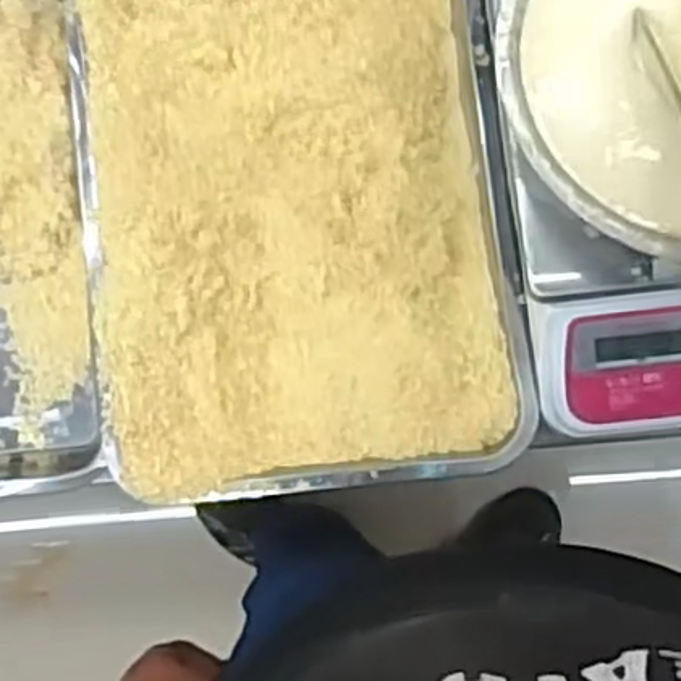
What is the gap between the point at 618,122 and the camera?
537 millimetres

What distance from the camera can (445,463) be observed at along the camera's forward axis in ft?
2.175

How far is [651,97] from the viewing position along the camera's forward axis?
21.10 inches

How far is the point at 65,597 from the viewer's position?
166.5cm

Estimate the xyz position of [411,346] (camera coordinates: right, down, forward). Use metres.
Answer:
(0.047, 0.003, 0.664)

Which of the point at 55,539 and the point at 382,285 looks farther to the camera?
the point at 55,539

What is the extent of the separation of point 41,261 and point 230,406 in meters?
0.179

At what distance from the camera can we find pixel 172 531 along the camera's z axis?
68.36 inches

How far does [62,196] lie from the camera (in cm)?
70.8

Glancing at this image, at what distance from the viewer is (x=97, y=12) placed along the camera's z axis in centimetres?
68.4

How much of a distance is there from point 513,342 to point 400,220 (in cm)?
11.0

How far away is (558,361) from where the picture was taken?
62.1 cm

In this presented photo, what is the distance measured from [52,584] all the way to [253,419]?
1088 mm

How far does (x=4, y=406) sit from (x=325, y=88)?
13.06 inches

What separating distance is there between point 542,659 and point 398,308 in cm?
28.8

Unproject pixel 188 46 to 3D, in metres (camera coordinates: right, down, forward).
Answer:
(-0.108, -0.209, 0.694)

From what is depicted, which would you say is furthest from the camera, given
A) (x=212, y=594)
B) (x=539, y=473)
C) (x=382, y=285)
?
(x=212, y=594)

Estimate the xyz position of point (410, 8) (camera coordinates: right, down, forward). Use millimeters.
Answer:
(49, -232, 685)

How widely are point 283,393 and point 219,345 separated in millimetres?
56

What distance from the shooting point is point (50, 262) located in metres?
0.723

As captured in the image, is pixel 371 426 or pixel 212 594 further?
pixel 212 594

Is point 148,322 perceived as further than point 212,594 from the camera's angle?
No

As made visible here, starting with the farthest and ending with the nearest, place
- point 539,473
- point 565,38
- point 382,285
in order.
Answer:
1. point 539,473
2. point 382,285
3. point 565,38
